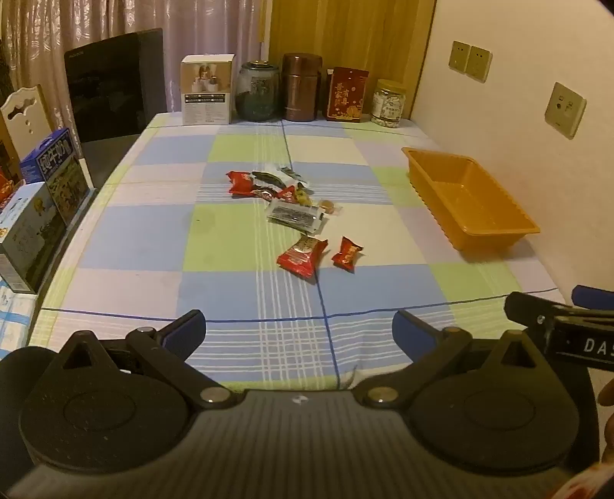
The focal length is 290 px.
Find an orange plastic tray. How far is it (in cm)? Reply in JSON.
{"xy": [495, 230], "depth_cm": 37.7}
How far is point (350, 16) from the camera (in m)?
0.643
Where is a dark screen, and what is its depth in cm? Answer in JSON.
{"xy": [115, 85], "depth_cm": 71.3}
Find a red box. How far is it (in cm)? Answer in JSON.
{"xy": [347, 94], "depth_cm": 74.0}
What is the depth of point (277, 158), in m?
0.599
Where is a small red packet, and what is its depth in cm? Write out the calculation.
Position in the image: (347, 254)
Endpoints: (341, 268), (353, 243)
Apparent size = sqrt((353 - 341)^2 + (268 - 243)^2) = 28 px
Real size: about 3.9 cm
Distance from the camera = focal length * real size / apparent size = 290 * 3.9 / 28 = 40.4 cm
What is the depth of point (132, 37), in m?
0.614
